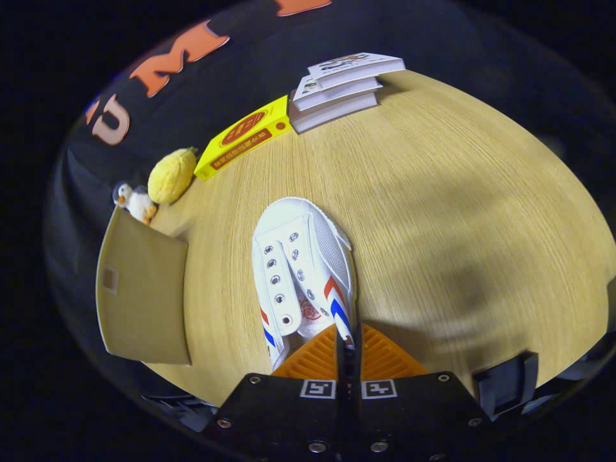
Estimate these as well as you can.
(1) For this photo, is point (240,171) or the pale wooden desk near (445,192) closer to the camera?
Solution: pale wooden desk near (445,192)
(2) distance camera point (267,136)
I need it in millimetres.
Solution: 391
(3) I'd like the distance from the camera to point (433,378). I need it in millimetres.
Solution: 53
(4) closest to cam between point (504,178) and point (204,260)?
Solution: point (504,178)
